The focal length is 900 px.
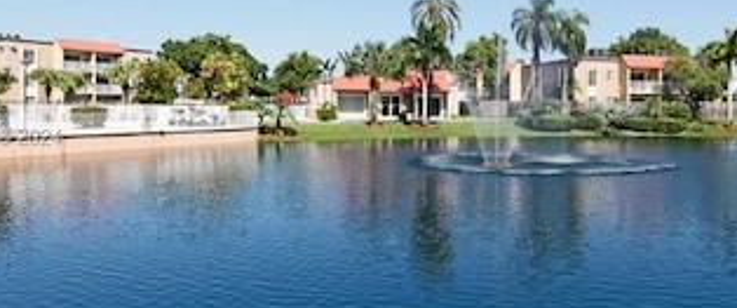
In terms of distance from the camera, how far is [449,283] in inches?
804

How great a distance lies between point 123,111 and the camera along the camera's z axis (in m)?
70.1

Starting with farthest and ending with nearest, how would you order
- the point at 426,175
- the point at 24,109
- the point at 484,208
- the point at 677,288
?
the point at 24,109, the point at 426,175, the point at 484,208, the point at 677,288

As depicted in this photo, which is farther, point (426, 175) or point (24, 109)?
point (24, 109)

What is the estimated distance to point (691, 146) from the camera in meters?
67.9

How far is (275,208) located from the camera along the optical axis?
34285 millimetres

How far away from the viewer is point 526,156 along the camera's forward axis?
2300 inches

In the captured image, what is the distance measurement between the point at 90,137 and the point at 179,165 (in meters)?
12.8

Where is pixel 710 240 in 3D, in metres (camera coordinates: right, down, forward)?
(9.80, 2.53, 24.71)

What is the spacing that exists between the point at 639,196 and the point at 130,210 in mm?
19527

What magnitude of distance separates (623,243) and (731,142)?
5445 centimetres

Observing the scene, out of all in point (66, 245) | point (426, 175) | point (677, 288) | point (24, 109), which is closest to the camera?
point (677, 288)

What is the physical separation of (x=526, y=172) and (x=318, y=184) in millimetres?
10977

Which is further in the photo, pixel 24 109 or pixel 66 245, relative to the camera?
pixel 24 109

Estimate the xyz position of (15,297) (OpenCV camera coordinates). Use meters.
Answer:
(-7.28, 3.00, 20.34)

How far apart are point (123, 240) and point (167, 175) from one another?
2177 cm

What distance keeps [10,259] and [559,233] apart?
1490 centimetres

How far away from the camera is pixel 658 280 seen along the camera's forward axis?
1976 centimetres

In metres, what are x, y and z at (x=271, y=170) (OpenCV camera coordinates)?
(-5.23, 0.90, 51.21)

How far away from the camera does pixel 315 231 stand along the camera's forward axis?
92.9 ft

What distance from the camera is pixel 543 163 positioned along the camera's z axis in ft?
170

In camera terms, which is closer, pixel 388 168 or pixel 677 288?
pixel 677 288

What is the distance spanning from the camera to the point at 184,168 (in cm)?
5320
